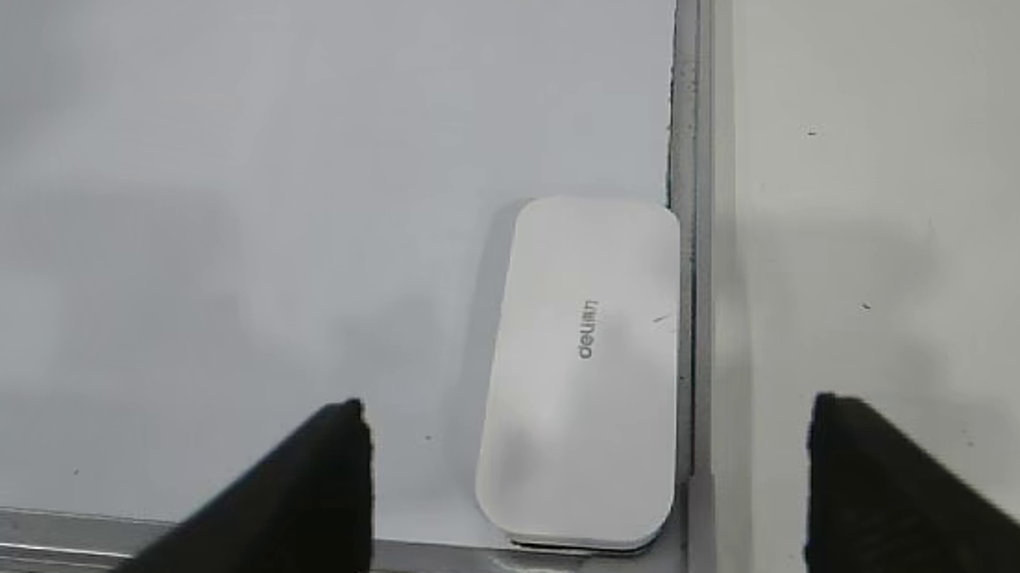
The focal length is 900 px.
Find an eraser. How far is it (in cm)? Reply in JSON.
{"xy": [584, 374], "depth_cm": 30.1}
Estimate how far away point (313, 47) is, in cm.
44.0
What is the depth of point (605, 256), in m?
0.328
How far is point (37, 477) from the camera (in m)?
0.313
